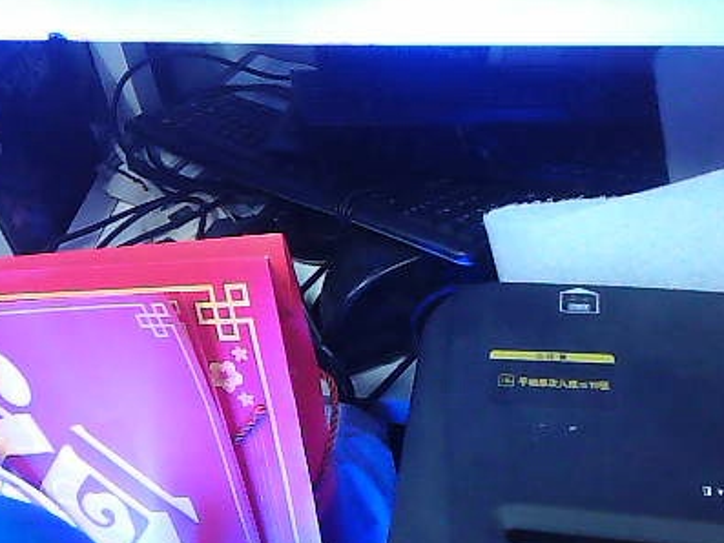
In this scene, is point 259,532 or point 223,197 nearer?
point 259,532

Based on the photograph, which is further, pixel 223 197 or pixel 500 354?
pixel 223 197

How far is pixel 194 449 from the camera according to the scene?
0.520m

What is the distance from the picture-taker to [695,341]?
464mm

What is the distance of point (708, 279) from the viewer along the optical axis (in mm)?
501

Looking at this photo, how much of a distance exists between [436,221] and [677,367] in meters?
0.284

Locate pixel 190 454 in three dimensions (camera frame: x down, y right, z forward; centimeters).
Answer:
(11.6, -10.8, 52.3)

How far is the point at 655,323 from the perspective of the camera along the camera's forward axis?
0.477 m

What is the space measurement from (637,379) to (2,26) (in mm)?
399

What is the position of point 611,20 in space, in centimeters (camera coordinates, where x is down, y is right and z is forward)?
(-12.0, 12.0, 40.2)

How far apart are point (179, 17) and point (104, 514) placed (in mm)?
334

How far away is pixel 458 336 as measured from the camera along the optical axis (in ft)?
1.580

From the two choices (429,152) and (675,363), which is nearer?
(675,363)

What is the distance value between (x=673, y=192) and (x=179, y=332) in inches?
11.66

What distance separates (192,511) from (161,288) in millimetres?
166

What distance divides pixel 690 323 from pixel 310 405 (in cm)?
23.1

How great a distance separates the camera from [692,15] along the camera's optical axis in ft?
1.281

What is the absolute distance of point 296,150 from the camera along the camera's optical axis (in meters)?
0.806

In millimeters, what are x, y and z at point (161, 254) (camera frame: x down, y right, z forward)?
(-10, -112, 465)

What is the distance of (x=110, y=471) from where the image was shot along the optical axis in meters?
0.545

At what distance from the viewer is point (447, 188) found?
72.7 centimetres
